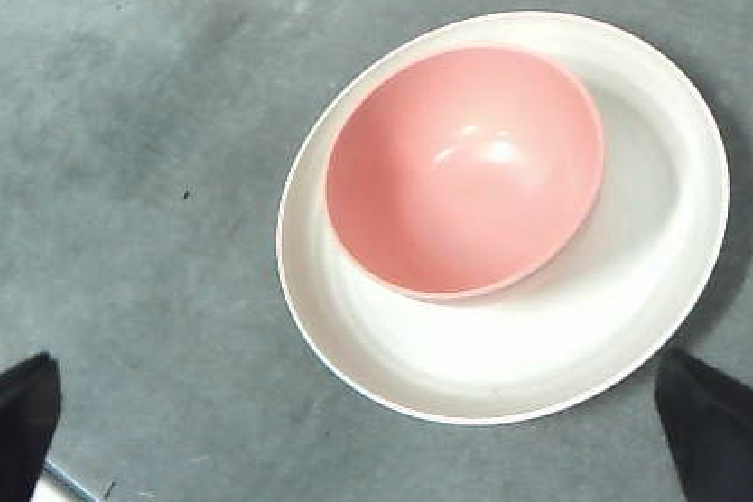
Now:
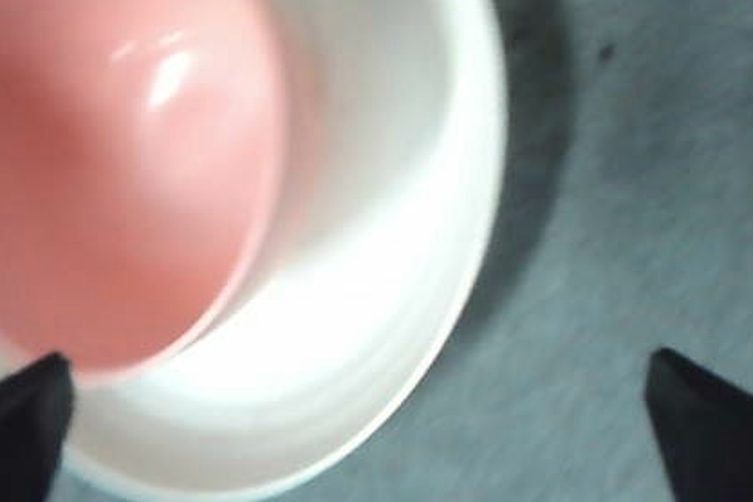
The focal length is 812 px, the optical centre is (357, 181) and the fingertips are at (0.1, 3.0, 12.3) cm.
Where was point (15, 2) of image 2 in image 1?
[402, 88]
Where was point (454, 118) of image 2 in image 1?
[679, 216]
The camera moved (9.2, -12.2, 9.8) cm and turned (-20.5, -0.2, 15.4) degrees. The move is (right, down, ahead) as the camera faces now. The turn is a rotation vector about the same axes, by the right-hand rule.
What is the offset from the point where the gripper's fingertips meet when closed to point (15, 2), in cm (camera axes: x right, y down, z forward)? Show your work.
Same point in image 1: (402, 88)
Lens distortion: small
Corrected for the turn = (402, 88) rotated by (20.5, 0.2, -15.4) degrees = (339, -240)
Disparity in x = 339 - 15 = 324 px
Pixels from centre = 339 - 357 = -18 px
Depth = (focal length * move right - pixels from centre * move ahead) / disparity = (812 * 9.2 - (-18) * 9.8) / 324 = (7470.4 - (-176.4)) / 324 = 7646.8 / 324 = 23.6 cm
Right of the camera = (x - centre x) * depth / focal length = (15 - 357) * 23.6 / 812 = -9.9 cm
Down from the camera = (y - centre y) * depth / focal length = (2 - 181) * 23.6 / 812 = -5.2 cm
From the fingertips = (right, down, depth) - fingertips = (-9.9, -5.2, 23.6) - (0.1, 3.0, 12.3) = (-10.0, -8.2, 11.3) cm
Would the fingertips close on that exact spot? no
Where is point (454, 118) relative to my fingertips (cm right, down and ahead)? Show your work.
Same point in image 1: (679, 216)
Lens distortion: small
Corrected for the turn = (679, 216) rotated by (20.5, 0.2, -15.4) degrees = (662, -177)
Disparity in y = -177 - 118 = -295 px
Pixels from centre = -177 - 181 = -358 px
Depth = (focal length * move down - pixels from centre * move ahead) / disparity = (812 * (-12.2) - (-358) * 9.8) / (-295) = (-9906.4 - (-3508.4)) / (-295) = -6398 / (-295) = 21.7 cm
Right of the camera = (x - centre x) * depth / focal length = (454 - 357) * 21.7 / 812 = 2.6 cm
Down from the camera = (y - centre y) * depth / focal length = (118 - 181) * 21.7 / 812 = -1.7 cm
From the fingertips = (right, down, depth) - fingertips = (2.6, -1.7, 21.7) - (0.1, 3.0, 12.3) = (2.5, -4.7, 9.4) cm
Would the fingertips close on that exact spot? no
